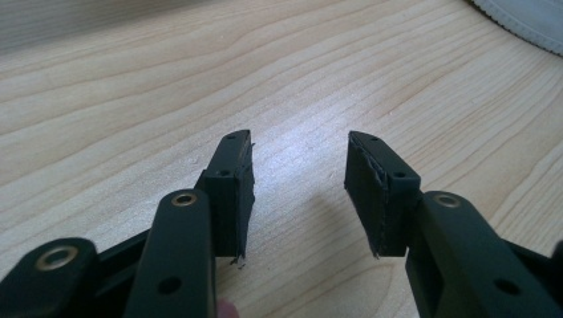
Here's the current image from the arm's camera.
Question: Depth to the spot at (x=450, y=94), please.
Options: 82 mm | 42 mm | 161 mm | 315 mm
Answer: 161 mm

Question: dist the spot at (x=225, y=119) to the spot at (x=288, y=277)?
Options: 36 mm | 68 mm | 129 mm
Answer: 68 mm

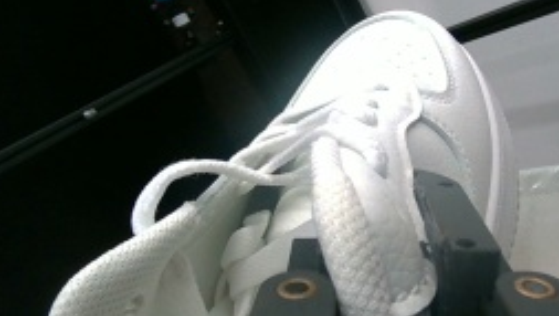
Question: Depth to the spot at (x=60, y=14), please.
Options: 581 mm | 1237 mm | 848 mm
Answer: 1237 mm

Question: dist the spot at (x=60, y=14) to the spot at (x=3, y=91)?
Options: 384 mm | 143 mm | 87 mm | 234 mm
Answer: 234 mm

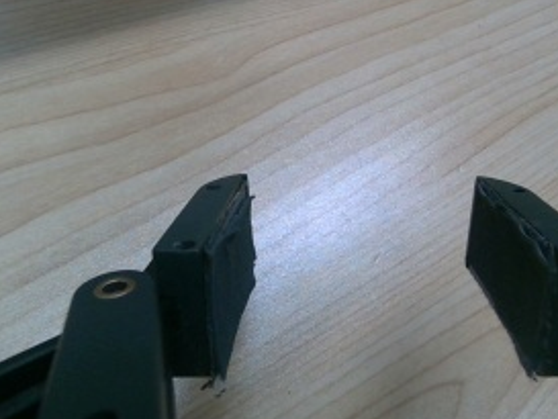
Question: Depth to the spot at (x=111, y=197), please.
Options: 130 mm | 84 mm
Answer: 130 mm

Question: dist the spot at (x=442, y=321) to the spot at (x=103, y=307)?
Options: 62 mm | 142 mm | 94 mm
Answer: 94 mm

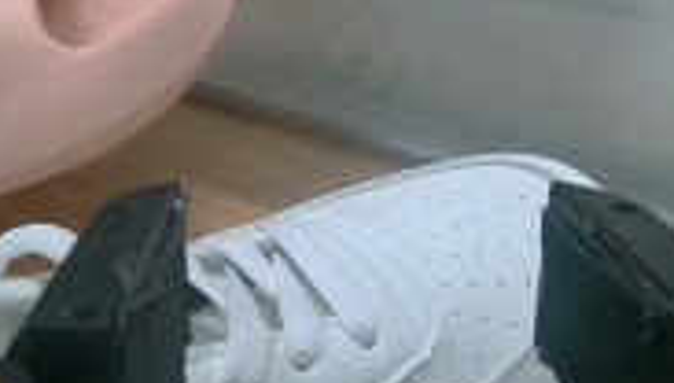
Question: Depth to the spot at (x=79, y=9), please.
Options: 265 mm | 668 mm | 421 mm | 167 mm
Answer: 265 mm

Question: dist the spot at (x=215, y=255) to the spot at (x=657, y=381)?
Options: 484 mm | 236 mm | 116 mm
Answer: 116 mm

